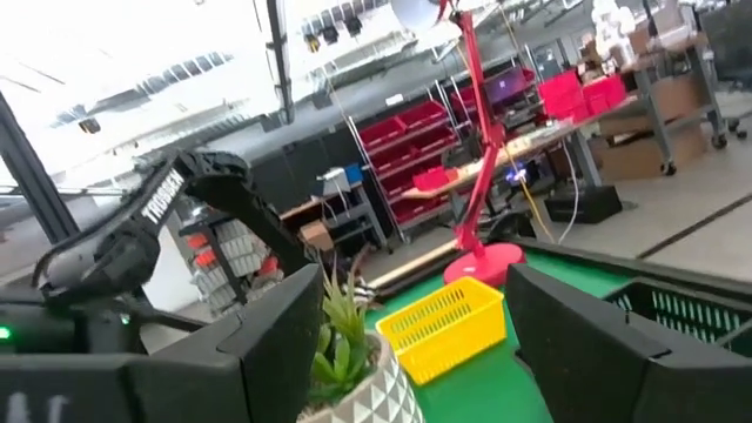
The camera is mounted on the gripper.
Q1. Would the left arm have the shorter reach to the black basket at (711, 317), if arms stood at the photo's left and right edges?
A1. No

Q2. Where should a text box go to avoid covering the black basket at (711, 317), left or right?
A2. Left

